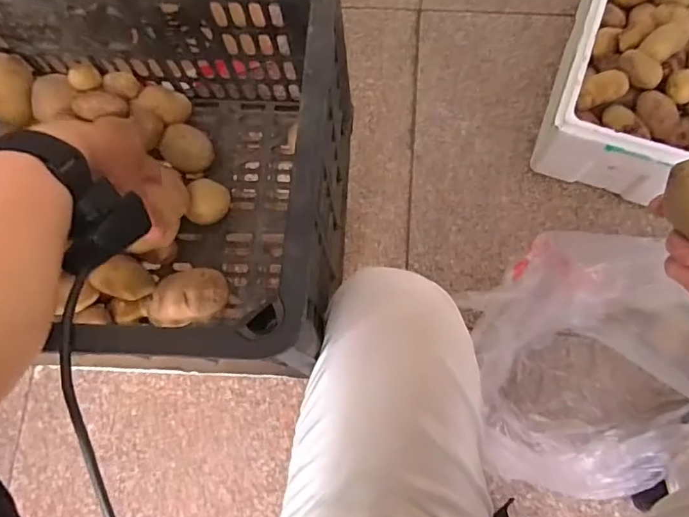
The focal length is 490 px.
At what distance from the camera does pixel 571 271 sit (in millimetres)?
720

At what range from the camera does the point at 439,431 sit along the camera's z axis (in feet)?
1.246

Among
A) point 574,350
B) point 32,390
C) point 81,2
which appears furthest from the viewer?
point 32,390

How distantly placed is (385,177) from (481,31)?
35.9 cm

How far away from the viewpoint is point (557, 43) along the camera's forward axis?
0.933 metres

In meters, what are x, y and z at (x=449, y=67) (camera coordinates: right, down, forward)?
(0.200, -0.360, 0.930)

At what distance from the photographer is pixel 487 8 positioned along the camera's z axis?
0.965m

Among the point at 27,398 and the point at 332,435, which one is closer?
the point at 332,435

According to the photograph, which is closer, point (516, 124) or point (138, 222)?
point (138, 222)

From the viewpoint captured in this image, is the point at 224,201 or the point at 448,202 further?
the point at 448,202

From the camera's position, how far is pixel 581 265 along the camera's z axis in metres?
0.715

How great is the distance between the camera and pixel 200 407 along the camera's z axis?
0.805 meters

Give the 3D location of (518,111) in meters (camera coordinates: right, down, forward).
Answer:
(0.321, -0.269, 0.893)

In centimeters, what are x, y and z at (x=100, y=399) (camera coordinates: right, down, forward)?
(-40.2, 23.5, 83.3)

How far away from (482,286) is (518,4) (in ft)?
1.913

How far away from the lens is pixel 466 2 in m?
0.970

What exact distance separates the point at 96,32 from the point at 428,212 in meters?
0.539

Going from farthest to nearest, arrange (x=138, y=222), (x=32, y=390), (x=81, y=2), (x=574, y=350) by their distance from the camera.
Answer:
(x=32, y=390)
(x=574, y=350)
(x=81, y=2)
(x=138, y=222)

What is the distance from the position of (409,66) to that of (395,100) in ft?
0.253

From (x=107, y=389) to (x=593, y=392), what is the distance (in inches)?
31.25

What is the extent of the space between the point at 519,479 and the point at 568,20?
2.766 ft

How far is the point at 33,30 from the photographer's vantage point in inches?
20.50

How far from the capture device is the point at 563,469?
2.159 feet
